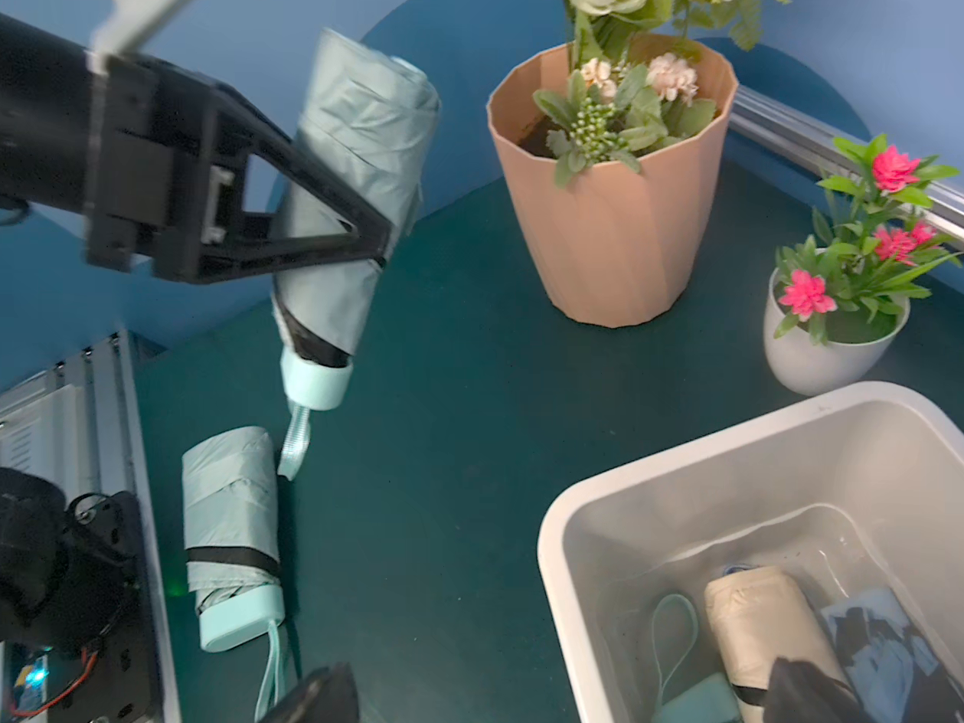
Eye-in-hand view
Q: Distance of the storage box at (x=846, y=489) from the lens?
[A] 24 inches
[B] 45 inches
[C] 13 inches
A: [C]
Q: Exercise: find the lateral displacement from the fingertips to the storage box at (x=846, y=489).
[A] left by 7 inches
[B] right by 7 inches
A: [B]
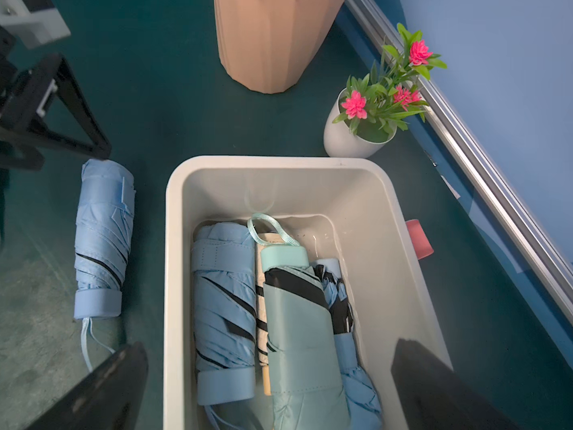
Q: Distance of the storage box at (x=332, y=200) from the lens?
[A] 13 inches
[B] 26 inches
A: [A]
Q: Exercise: find the lateral displacement from the fingertips to the storage box at (x=332, y=200).
[A] left by 3 inches
[B] right by 3 inches
A: [B]
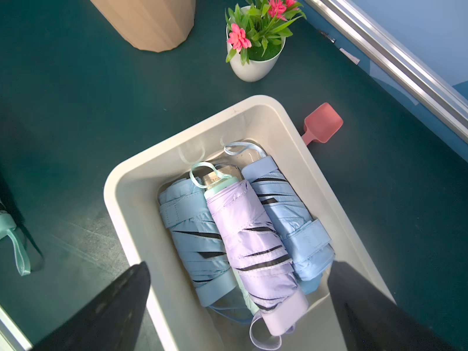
Q: Distance of the umbrella at (x=305, y=239) from the lens?
[A] 20 inches
[B] 10 inches
[C] 5 inches
A: [B]
Q: Exercise: find the lateral displacement from the fingertips to the storage box at (x=257, y=121).
[A] left by 1 inch
[B] right by 1 inch
A: [B]
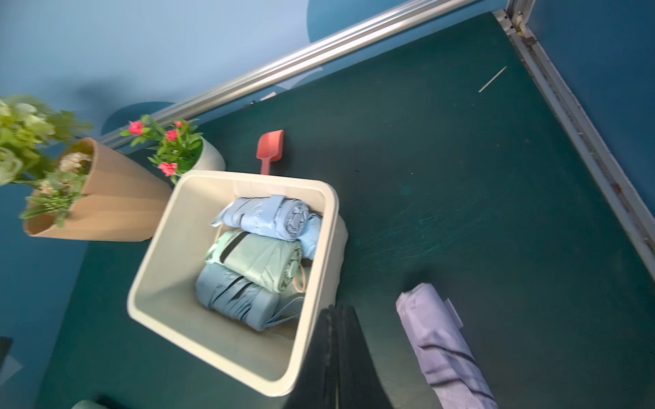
Q: Distance of the storage box at (x=260, y=358) from the lens?
[A] 11 inches
[B] 7 inches
[C] 27 inches
[D] 17 inches
A: [A]
Q: Exercise: find the lateral displacement from the fingertips to the storage box at (x=260, y=358).
[A] left by 3 inches
[B] right by 3 inches
A: [A]
